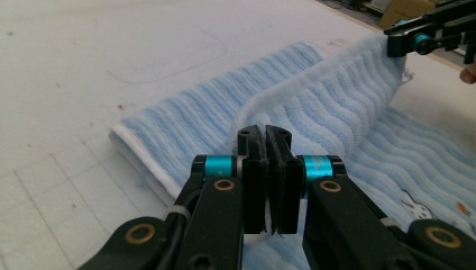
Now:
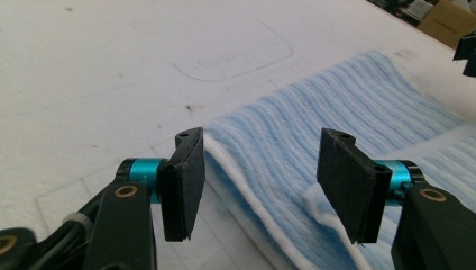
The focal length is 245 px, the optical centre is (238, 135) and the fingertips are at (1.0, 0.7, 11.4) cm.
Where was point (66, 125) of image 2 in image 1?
[3, 131]
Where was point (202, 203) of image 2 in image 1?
[125, 179]
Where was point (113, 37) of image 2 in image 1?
[53, 54]
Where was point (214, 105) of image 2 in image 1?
[145, 102]
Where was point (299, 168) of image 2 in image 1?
[210, 143]
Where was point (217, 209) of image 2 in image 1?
[136, 184]
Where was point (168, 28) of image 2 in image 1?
[107, 42]
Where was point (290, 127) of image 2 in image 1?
[204, 112]
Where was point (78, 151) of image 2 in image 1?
[13, 151]
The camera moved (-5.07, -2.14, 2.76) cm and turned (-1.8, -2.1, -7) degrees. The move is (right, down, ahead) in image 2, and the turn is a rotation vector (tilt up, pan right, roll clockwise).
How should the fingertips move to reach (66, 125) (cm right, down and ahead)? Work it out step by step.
Match in image 1: (3, 131)
Lens distortion: small
With the camera's turn undone = (3, 131) rotated by (1.8, 2.1, 7) degrees = (22, 96)
Shift in x = 22 − 66 = -44 px
Pixels from centre = 22 − 238 = -216 px
Depth = (focal length × move right − pixels from centre × move ahead) ÷ shift = (245 × (-5.07) − (-216) × 2.76) ÷ (-44) = (-1242.15 − (-596.16)) ÷ (-44) = -645.99 ÷ (-44) = 14.7 cm
Right of the camera = (x − centre x) × depth ÷ focal length = (66 − 238) × 14.7 ÷ 245 = -10.3 cm
Down from the camera = (y − centre y) × depth ÷ focal length = (125 − 135) × 14.7 ÷ 245 = -0.6 cm
Offset = (right, down, depth) − fingertips = (-10.3, -0.6, 14.7) − (1.0, 0.7, 11.4) = (-11.3, -1.3, 3.3) cm
Between the fingers? no
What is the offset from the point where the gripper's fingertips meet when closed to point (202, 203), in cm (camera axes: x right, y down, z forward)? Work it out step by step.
Match in image 1: (125, 179)
Lens distortion: small
With the camera's turn undone = (125, 179) rotated by (1.8, 2.1, 7) degrees = (132, 157)
Shift in x = 132 − 202 = -70 px
Pixels from centre = 132 − 238 = -106 px
Depth = (focal length × move right − pixels from centre × move ahead) ÷ shift = (245 × (-5.07) − (-106) × 2.76) ÷ (-70) = (-1242.15 − (-292.56)) ÷ (-70) = -949.59 ÷ (-70) = 13.6 cm
Right of the camera = (x − centre x) × depth ÷ focal length = (202 − 238) × 13.6 ÷ 245 = -2.0 cm
Down from the camera = (y − centre y) × depth ÷ focal length = (203 − 135) × 13.6 ÷ 245 = 3.8 cm
Offset = (right, down, depth) − fingertips = (-2.0, 3.8, 13.6) − (1.0, 0.7, 11.4) = (-3.0, 3.1, 2.2) cm
Between the fingers? no
